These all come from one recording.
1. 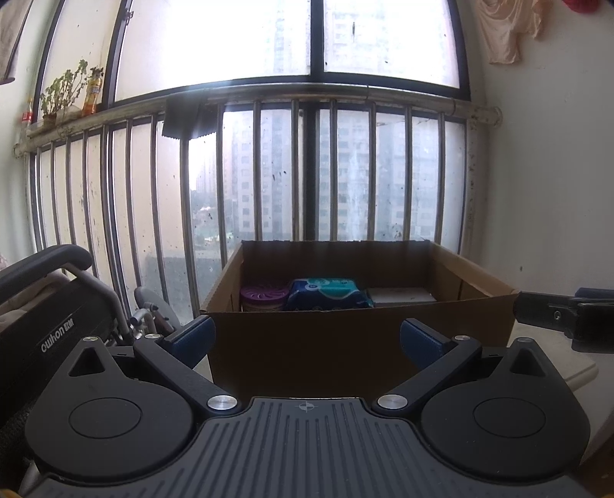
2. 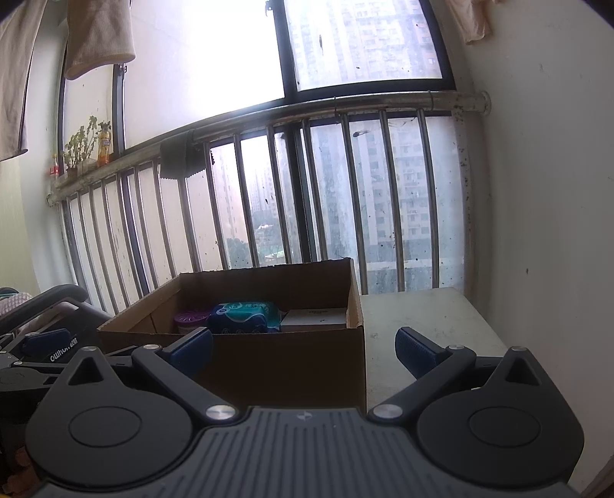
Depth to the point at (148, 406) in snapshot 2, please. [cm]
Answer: 5.1
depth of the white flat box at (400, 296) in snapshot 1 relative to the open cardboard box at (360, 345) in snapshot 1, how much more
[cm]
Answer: 21.2
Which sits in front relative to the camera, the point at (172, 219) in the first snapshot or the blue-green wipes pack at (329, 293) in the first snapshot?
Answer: blue-green wipes pack at (329, 293) in the first snapshot
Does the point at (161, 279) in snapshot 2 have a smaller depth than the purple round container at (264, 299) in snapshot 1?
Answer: No
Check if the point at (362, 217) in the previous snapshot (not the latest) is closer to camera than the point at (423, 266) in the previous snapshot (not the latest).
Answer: No
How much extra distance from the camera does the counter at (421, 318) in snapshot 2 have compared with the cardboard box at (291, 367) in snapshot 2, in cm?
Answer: 19.6
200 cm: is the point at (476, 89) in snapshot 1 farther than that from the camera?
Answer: No
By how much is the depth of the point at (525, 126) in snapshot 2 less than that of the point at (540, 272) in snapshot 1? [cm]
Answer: 18.2
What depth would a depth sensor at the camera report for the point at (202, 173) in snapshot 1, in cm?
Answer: 88.5
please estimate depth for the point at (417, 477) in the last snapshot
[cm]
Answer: 3.4
